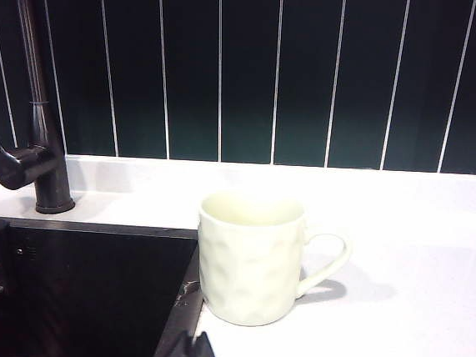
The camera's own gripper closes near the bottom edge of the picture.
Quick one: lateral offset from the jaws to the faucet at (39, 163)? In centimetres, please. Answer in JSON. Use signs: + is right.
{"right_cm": -23.5}
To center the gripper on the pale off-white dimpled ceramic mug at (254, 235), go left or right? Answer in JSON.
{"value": "right"}
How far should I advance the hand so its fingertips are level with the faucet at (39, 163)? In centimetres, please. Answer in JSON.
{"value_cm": 35.1}
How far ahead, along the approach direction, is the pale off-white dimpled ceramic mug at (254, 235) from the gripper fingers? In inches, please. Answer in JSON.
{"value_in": 6.2}
